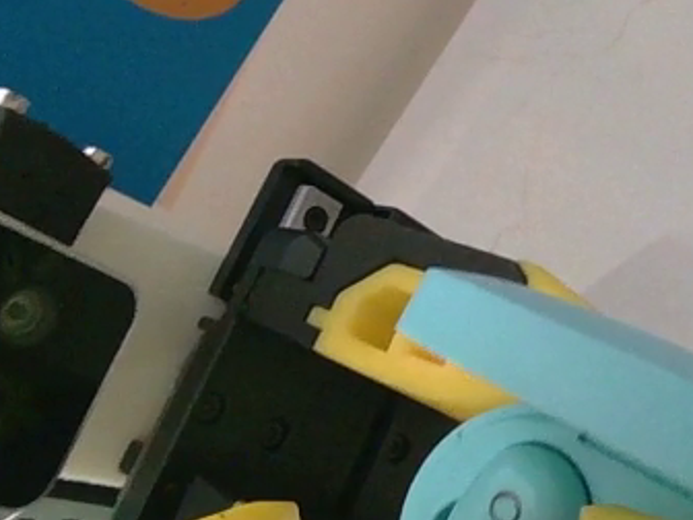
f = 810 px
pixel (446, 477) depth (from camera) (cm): 11.1
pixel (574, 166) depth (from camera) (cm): 55.9
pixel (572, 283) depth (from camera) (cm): 52.2
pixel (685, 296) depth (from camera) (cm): 45.8
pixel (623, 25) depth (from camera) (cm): 57.3
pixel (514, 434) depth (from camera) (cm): 10.6
